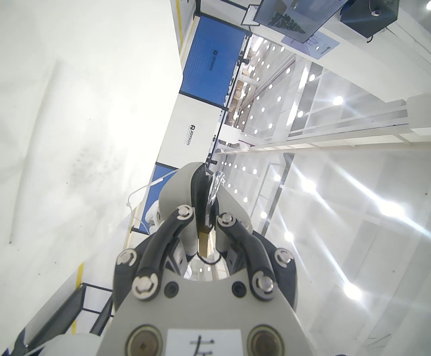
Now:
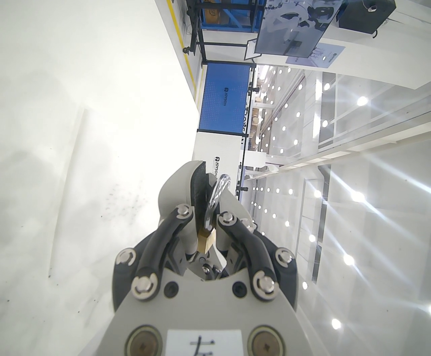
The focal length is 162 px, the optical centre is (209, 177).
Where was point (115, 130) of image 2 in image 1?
[90, 87]
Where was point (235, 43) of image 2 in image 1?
[235, 3]
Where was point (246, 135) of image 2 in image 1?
[226, 109]
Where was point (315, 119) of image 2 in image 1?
[293, 108]
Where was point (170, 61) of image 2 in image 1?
[163, 11]
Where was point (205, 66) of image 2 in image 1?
[197, 18]
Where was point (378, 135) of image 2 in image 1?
[341, 135]
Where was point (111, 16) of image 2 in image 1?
out of view
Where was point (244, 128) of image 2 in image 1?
[225, 100]
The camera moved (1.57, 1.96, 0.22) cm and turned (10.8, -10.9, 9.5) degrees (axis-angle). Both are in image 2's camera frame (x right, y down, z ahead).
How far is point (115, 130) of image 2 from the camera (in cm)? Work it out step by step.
In image 1: (90, 87)
Lens distortion: too large to triangulate
Estimated depth ≈ 23.2 cm
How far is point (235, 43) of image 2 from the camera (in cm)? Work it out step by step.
In image 1: (235, 3)
Lens distortion: too large to triangulate
Estimated depth ≈ 256.4 cm
